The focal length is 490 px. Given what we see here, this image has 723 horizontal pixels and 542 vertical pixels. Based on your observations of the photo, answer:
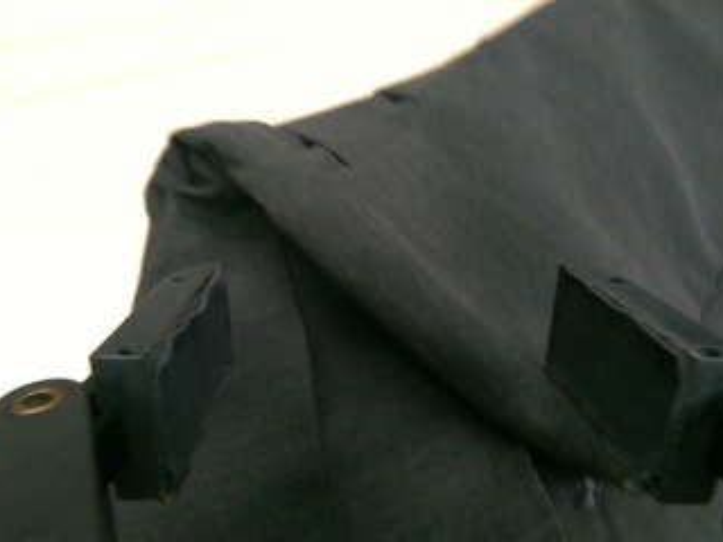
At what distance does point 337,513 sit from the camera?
10.4 cm

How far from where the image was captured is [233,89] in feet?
0.69

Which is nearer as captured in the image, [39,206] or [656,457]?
[656,457]

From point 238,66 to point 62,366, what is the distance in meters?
0.14

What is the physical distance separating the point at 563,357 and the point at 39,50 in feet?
0.79

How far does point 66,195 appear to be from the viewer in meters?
0.18

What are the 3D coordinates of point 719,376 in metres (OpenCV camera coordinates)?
(0.048, 0.014, 0.067)

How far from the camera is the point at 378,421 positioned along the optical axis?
12.3 cm

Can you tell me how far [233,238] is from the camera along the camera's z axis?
15.8 centimetres

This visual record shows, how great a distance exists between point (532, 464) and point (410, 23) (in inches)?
8.21

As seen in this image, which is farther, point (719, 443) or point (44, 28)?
point (44, 28)

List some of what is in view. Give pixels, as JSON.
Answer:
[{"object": "ridge", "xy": [242, 159]}]

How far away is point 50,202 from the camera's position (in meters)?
0.17

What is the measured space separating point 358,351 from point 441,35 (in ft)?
0.58

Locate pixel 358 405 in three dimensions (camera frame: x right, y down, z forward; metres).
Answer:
(-0.001, 0.035, 0.127)

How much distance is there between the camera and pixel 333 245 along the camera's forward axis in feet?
0.44

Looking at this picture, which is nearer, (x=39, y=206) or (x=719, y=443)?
(x=719, y=443)

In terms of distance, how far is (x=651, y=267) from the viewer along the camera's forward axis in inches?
6.64
